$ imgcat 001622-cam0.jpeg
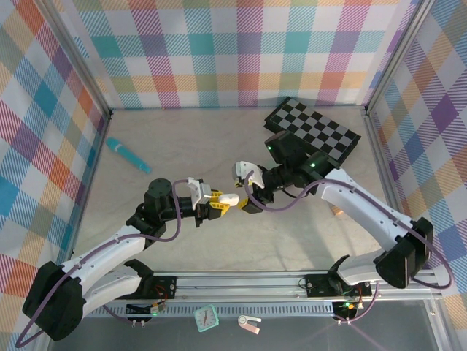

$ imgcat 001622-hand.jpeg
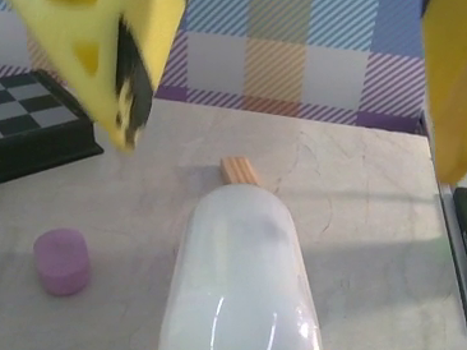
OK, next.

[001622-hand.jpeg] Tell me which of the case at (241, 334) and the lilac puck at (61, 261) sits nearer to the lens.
The case is nearer the lens.
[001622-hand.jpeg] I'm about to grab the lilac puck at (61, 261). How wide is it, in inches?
About 1.5 in.
